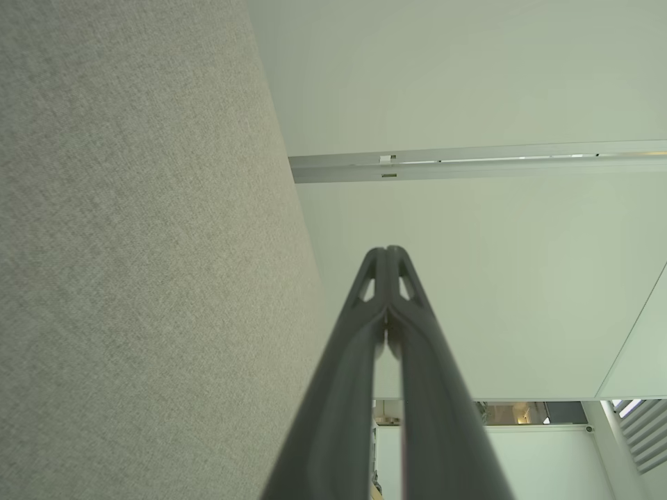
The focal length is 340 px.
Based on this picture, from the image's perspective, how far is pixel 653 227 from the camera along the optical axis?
0.666 meters

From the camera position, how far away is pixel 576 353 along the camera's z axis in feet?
3.114

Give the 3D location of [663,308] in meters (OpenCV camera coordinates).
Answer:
(0.875, 0.159, 0.792)

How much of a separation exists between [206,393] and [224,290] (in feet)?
0.249

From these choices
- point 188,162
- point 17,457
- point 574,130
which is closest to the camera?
point 17,457

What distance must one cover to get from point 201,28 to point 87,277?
19.1 centimetres

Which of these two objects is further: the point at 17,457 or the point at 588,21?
the point at 588,21

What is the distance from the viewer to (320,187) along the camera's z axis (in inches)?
30.65

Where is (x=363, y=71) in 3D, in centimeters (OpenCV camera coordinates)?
(5.7, -33.8, 62.4)

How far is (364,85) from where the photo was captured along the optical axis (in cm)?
63.9

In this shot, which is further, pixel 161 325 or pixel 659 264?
pixel 659 264

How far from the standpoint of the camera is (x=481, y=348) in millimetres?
1010

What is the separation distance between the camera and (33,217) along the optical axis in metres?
0.146

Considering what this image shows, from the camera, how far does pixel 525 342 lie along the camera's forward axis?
3.148 ft

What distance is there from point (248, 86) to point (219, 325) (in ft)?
0.710

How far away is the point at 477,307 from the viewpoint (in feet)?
2.994

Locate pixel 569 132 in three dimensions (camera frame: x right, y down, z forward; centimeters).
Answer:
(45.3, -22.6, 59.3)

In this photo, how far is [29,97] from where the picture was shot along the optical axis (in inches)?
5.55

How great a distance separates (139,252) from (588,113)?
2.404 ft

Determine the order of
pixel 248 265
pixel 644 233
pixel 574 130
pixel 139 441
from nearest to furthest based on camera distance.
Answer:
pixel 139 441, pixel 248 265, pixel 574 130, pixel 644 233

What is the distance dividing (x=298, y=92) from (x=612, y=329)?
1032mm

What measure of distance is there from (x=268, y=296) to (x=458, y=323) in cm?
76.3
